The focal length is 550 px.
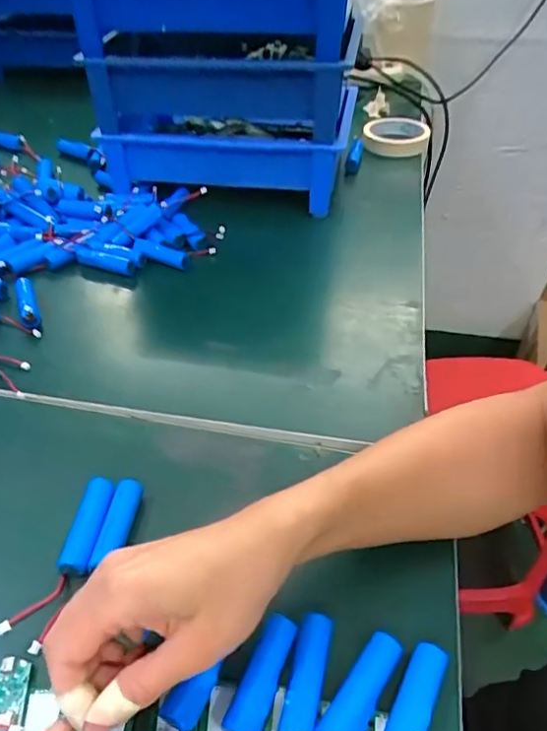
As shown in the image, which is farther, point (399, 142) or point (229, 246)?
point (399, 142)

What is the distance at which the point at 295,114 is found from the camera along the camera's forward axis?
70.3 cm

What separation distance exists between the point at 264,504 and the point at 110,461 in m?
0.151

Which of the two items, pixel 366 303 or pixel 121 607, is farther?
pixel 366 303

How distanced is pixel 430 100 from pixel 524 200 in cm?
41.7

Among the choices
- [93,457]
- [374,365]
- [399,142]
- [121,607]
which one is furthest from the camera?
[399,142]

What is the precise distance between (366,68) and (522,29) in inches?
11.65

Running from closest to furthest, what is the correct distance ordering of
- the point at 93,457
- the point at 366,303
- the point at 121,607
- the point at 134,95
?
the point at 121,607 < the point at 93,457 < the point at 366,303 < the point at 134,95

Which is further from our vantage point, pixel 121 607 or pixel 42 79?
pixel 42 79

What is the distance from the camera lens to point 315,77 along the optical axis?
23.46 inches

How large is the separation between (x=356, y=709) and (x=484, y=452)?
0.162 m

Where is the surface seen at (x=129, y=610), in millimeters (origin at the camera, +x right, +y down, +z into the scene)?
(-66, 112, 241)

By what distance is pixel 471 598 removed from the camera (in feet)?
3.201

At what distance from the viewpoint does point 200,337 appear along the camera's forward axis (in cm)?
52.2

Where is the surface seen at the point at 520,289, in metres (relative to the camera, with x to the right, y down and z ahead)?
(0.611, -0.185, 1.420)

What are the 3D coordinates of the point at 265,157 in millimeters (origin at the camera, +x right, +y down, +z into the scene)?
(-11, -235, 648)

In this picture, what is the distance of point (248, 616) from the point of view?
0.856ft

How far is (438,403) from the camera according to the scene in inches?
40.49

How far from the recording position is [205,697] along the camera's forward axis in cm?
28.5

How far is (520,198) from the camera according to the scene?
4.223 feet

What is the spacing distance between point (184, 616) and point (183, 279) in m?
0.407

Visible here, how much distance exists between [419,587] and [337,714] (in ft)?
0.342

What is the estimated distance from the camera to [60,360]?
1.664ft
